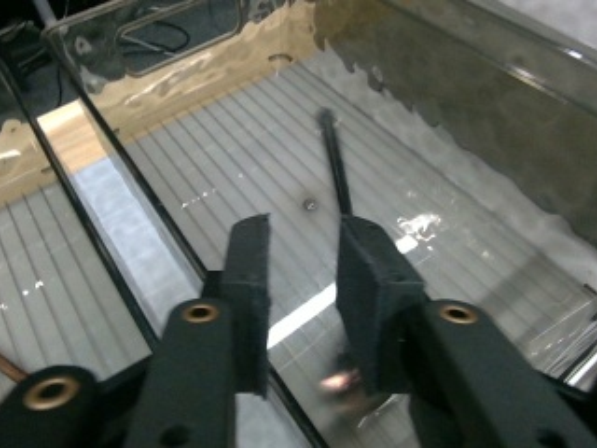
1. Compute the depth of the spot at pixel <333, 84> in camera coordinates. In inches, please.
~11.0 in
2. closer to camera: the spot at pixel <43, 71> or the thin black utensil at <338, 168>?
the thin black utensil at <338, 168>
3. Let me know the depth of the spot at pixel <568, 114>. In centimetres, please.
~18.7 cm
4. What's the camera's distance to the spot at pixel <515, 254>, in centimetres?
~20.9 cm
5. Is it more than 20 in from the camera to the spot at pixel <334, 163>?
no
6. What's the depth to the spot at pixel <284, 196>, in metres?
~0.229 m
